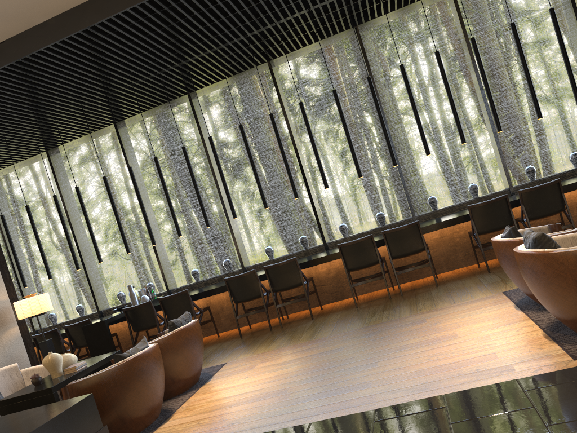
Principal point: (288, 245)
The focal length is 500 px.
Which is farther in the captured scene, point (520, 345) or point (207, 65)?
point (207, 65)

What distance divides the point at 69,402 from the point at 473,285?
4119 millimetres

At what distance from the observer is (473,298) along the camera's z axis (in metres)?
4.87

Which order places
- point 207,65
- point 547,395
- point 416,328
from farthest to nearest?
point 207,65, point 416,328, point 547,395

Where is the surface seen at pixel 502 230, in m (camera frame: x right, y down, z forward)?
(2.81, -0.20, 6.56)

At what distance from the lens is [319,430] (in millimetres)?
2884

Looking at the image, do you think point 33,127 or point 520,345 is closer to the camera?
point 520,345

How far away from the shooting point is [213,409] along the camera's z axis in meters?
3.92

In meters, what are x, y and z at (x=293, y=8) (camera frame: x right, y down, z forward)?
(0.07, -3.37, 7.10)

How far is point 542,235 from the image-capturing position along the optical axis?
3.03 meters

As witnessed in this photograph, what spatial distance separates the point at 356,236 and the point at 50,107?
5.06 m

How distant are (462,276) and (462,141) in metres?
1.82

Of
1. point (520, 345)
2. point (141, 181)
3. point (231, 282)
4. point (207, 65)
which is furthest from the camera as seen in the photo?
point (141, 181)

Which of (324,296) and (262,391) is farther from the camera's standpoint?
(324,296)

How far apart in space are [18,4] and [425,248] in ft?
17.0

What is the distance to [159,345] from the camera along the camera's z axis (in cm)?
453

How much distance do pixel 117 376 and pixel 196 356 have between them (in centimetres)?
112

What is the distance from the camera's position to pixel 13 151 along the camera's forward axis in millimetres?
8839

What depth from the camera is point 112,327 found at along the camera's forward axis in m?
7.97

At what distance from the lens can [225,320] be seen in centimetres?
754

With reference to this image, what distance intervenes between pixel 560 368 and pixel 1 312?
5602 millimetres

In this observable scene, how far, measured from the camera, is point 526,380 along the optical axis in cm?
270

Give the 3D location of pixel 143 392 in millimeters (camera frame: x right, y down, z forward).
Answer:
(-1120, 1132, 3852)
